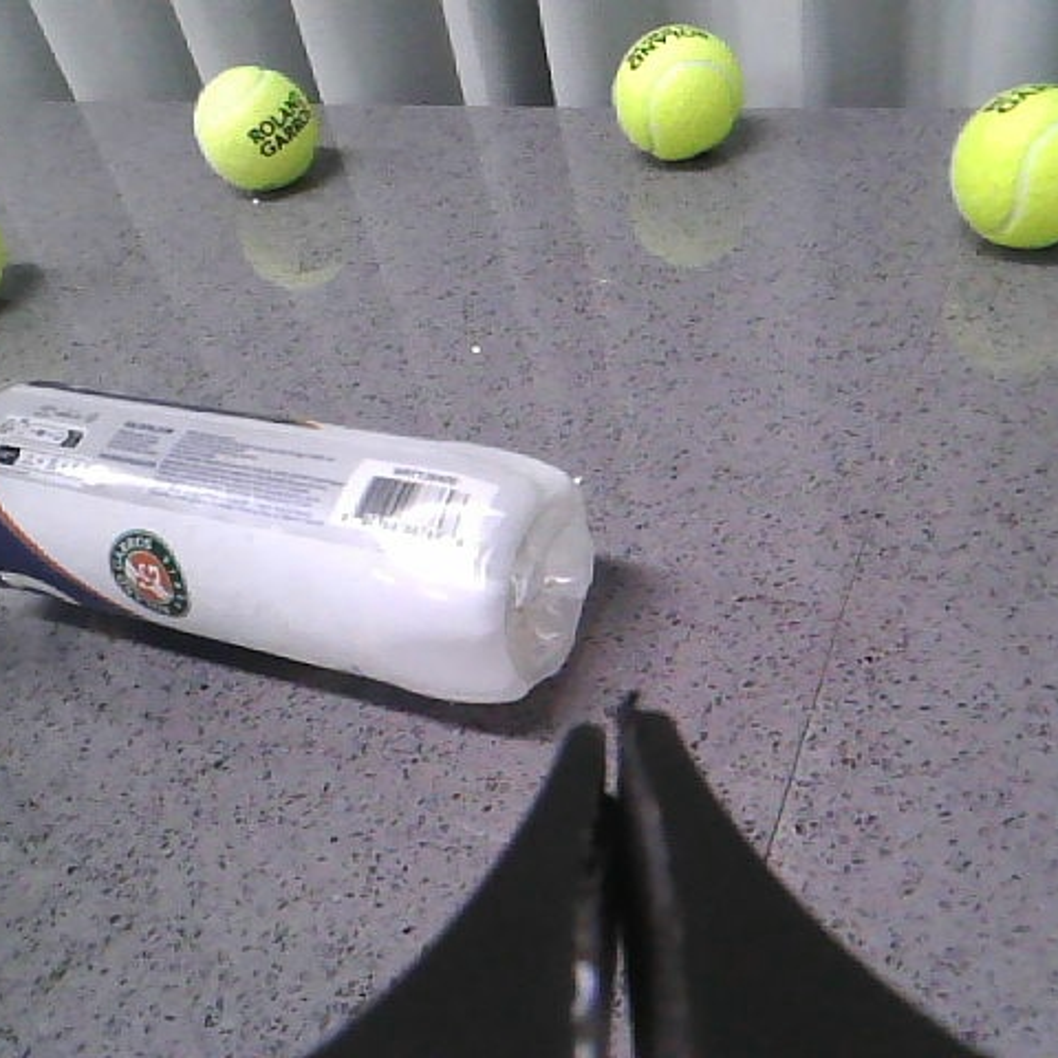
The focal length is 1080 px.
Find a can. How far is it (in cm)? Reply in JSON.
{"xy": [417, 563], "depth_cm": 28.0}
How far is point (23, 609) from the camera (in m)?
0.387
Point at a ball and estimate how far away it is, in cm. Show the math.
Location: (1039, 155)
Endpoints: (1038, 84), (1038, 247)
Size in the image = 247 − 84 = 163 px
True size ≈ 6.2 cm
Depth = focal length × true size / size in the image = 1080 × 6.2 / 163 = 41.1 cm
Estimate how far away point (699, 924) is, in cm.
7.6
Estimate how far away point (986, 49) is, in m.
0.564
